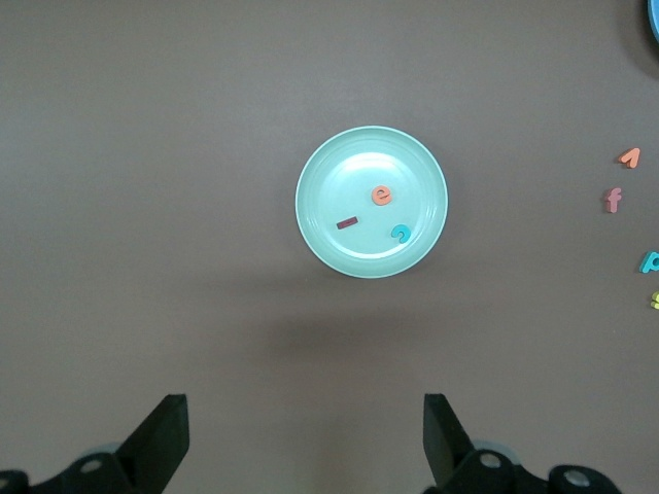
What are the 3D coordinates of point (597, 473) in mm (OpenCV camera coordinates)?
(64, 54, 96)

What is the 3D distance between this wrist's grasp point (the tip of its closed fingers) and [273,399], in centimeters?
46.3

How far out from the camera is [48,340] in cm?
58.0

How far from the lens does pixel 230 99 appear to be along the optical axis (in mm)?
522

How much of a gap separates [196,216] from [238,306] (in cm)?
13.8

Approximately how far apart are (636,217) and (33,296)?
0.856 m

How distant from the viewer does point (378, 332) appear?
573 millimetres

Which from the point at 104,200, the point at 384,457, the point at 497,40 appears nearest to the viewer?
the point at 497,40

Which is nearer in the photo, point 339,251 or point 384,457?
point 339,251

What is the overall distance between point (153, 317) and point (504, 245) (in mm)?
506

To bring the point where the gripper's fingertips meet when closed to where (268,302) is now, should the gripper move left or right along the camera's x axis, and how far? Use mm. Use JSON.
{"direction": "left", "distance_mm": 81}

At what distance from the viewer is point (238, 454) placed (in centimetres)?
60.8

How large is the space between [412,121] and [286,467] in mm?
540

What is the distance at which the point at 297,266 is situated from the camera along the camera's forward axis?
558 millimetres

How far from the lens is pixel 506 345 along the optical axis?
574mm

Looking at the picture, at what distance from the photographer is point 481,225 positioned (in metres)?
0.546

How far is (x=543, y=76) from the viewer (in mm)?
513

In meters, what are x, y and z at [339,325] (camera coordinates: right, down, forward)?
(0.009, 0.106, 0.571)

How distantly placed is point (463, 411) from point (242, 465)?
13.69 inches

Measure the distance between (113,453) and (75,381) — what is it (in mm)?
593

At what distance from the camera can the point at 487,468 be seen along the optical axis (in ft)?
0.329

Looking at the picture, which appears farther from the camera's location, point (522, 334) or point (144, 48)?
point (522, 334)

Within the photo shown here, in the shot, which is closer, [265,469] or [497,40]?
[497,40]

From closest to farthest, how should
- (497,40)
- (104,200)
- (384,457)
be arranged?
(497,40) < (104,200) < (384,457)

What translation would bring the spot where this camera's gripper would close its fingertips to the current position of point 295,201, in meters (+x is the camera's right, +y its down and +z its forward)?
(-0.041, -0.131, 0.378)

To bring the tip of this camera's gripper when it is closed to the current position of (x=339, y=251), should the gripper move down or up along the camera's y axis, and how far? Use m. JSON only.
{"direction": "up", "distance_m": 0.062}

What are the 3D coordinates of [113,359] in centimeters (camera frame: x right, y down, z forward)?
(-32.3, 16.0, 58.5)
